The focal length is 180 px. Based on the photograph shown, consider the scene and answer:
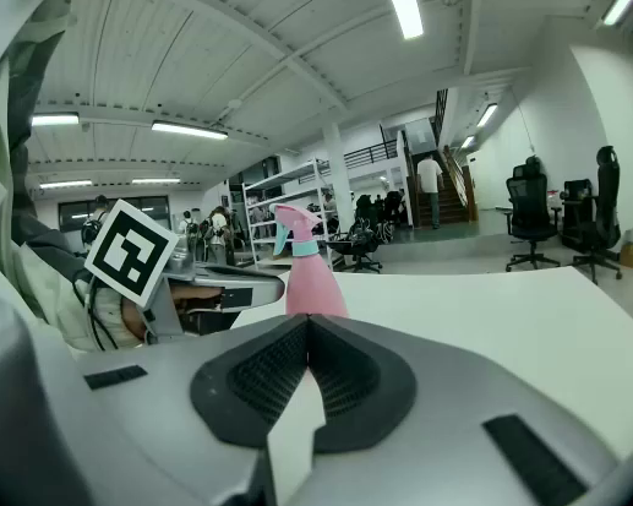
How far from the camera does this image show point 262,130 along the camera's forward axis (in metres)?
3.162

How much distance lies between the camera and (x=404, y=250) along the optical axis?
2.913 meters

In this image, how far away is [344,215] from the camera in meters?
3.179

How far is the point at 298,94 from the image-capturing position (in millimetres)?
2237

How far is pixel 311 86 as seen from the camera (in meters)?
2.077

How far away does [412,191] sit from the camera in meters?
4.057

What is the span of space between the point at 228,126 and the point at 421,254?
406.3 cm

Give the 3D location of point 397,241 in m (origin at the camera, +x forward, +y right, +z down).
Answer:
(3.123, 1.415, -0.171)

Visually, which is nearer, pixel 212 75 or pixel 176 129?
pixel 212 75

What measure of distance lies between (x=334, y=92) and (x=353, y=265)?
270.3 cm

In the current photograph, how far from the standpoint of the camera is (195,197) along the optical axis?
4661mm

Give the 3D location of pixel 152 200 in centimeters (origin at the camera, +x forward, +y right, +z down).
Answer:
(408.3, -473.5, -137.9)

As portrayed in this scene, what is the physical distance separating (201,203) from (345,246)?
4679 millimetres

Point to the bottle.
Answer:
(311, 284)

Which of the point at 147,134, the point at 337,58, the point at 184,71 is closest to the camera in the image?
the point at 184,71

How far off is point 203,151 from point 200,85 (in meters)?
2.115

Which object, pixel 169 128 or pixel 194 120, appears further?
pixel 194 120

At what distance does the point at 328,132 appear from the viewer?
2945 millimetres
